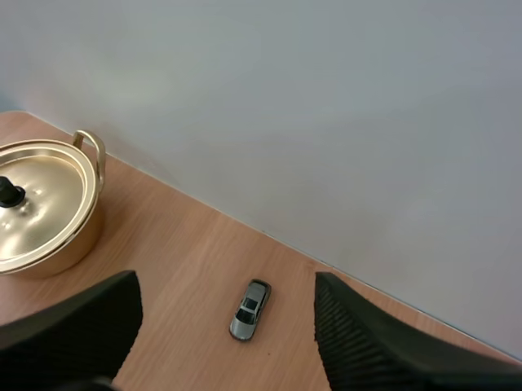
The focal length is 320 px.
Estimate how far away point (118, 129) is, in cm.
38.9
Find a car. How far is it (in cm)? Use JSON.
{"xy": [256, 296], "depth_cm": 34.2}
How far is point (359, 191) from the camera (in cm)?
24.9
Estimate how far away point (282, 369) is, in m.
0.324
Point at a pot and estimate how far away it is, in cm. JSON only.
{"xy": [51, 185], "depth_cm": 35.3}
